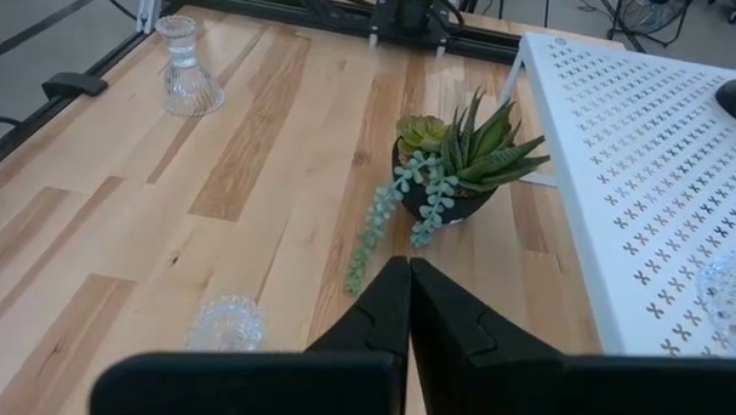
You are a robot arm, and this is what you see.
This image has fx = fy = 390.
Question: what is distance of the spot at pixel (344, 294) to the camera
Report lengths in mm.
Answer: I'd estimate 322 mm.

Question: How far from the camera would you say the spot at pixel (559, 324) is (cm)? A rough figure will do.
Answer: Depth: 33 cm.

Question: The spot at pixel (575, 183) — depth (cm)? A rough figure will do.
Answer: 21 cm from the camera.

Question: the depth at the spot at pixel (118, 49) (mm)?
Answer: Close to 510 mm.

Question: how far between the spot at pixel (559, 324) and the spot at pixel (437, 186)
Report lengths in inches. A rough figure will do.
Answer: About 6 in apart.

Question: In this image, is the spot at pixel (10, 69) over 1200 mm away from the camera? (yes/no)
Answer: Yes

